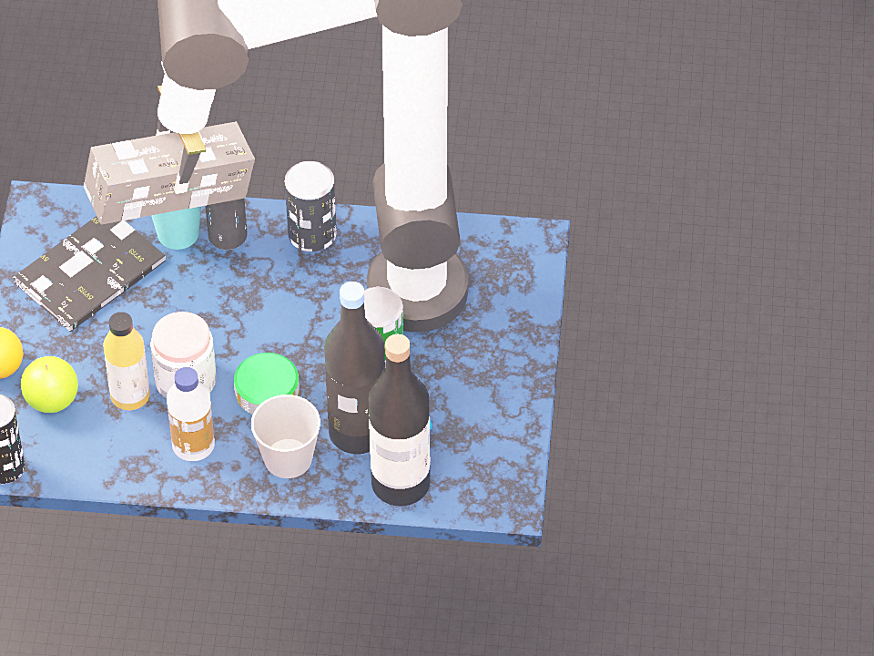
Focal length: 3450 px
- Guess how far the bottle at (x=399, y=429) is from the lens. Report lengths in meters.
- 4.30 m
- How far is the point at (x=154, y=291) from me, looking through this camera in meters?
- 4.65 m
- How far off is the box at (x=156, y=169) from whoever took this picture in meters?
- 4.33 m
